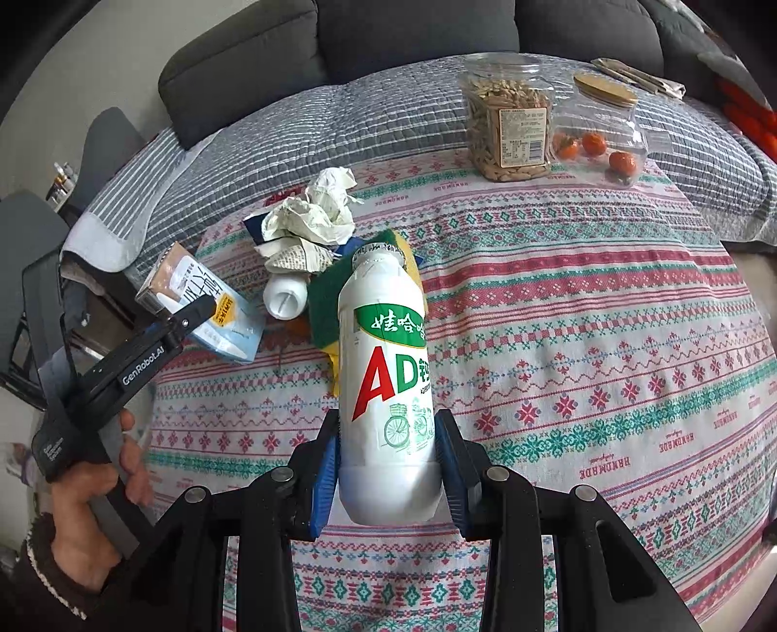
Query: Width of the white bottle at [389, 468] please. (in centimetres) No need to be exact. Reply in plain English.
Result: A gripper closing on the white bottle at [389, 468] needs an opening of about 3 cm.
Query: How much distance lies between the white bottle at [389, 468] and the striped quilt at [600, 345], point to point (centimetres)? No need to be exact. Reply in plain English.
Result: distance from the white bottle at [389, 468] to the striped quilt at [600, 345] is roughly 19 cm
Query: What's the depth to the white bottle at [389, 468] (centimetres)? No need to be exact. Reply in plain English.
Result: The white bottle at [389, 468] lies at roughly 9 cm from the camera.
